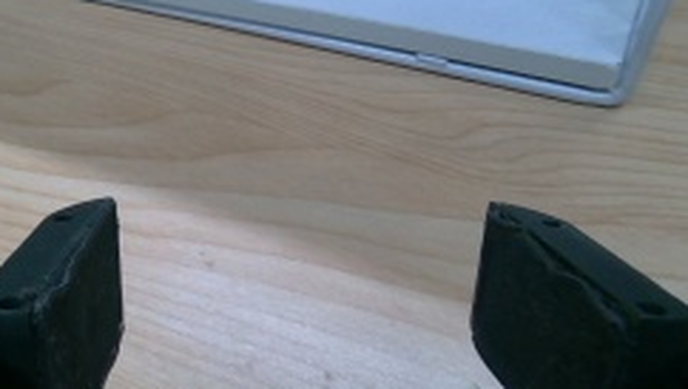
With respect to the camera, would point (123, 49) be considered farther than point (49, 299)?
Yes

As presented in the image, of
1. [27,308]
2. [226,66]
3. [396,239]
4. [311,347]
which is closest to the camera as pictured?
[27,308]

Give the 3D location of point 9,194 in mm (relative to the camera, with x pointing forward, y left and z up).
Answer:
(187, 108, 0)

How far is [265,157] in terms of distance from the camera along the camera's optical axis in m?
0.20

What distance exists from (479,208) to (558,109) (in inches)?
1.95

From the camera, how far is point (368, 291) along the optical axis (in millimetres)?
161

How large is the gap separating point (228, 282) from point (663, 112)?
14.1 centimetres

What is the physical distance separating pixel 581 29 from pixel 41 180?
178mm

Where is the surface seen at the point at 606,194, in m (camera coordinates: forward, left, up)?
(0.182, -0.071, 0.000)

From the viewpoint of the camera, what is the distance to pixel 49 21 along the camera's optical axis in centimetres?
25.4

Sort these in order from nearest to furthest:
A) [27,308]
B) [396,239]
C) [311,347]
[27,308]
[311,347]
[396,239]

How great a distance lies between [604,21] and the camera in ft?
0.69

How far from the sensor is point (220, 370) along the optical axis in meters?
0.15

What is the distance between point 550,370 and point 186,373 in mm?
91

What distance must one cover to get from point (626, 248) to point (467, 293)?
0.04 metres

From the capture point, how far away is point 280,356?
5.87 inches

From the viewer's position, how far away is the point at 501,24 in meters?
0.21

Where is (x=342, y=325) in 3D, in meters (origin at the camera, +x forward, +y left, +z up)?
(0.155, 0.001, -0.033)

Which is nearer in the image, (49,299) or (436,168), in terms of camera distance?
(49,299)

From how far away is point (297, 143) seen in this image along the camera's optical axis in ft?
0.65

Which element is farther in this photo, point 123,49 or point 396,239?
point 123,49

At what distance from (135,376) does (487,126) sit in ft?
0.42

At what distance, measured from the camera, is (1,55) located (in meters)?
0.24
